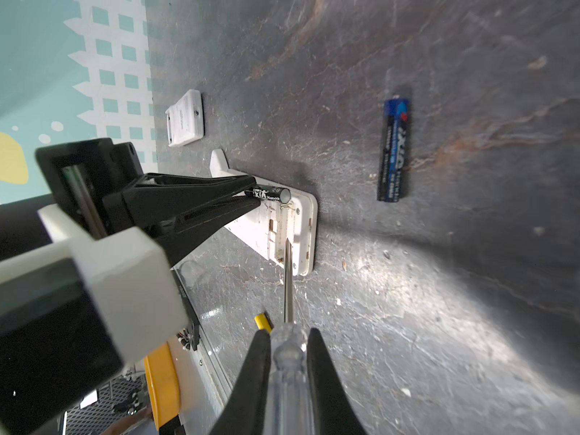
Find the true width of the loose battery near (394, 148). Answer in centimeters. 1.1 centimeters.
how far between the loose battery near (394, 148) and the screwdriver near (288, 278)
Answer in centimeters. 7.8 centimeters.
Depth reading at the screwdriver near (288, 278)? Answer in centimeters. 12.8 centimeters.
